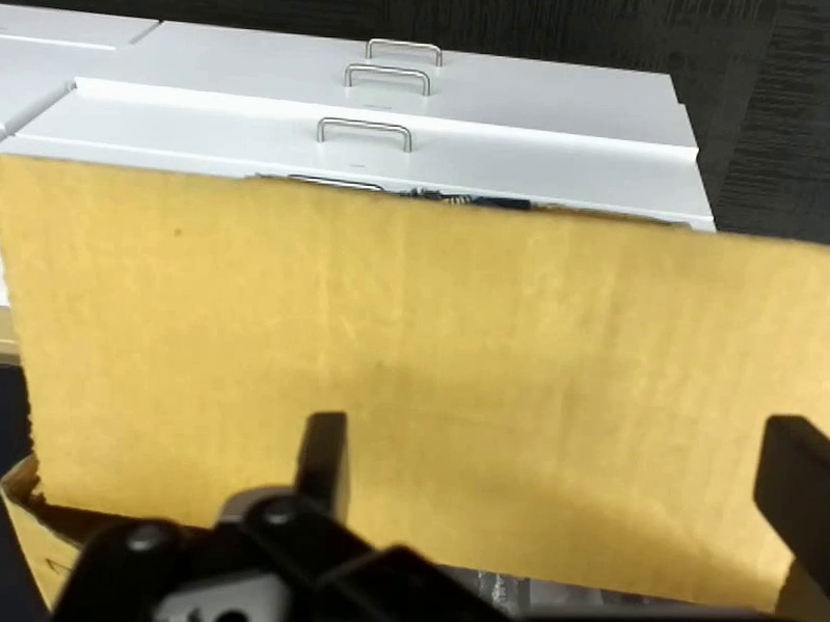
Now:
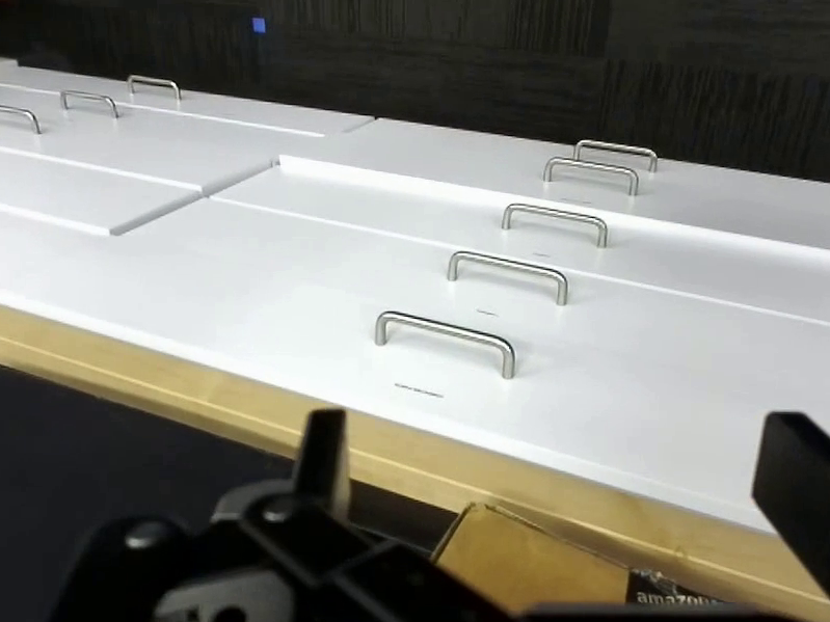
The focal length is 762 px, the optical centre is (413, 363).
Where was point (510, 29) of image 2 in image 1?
out of view
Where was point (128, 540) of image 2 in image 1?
on the gripper
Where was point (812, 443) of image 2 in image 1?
on the gripper
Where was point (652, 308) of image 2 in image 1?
hidden
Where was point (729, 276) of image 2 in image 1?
[516, 170]
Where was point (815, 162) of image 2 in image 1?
[573, 43]
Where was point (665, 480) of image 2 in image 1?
hidden
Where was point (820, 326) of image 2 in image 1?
[589, 208]
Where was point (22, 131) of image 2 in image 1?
out of view
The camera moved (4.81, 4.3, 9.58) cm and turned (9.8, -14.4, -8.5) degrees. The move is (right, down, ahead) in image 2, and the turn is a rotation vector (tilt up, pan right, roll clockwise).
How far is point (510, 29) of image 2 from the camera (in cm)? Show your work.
Match in image 1: out of view, so can't triangulate
Estimated depth ≈ 116.7 cm
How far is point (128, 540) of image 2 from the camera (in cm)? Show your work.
Match in image 1: it moves with the camera, so can't triangulate
Estimated depth ≈ 10.5 cm
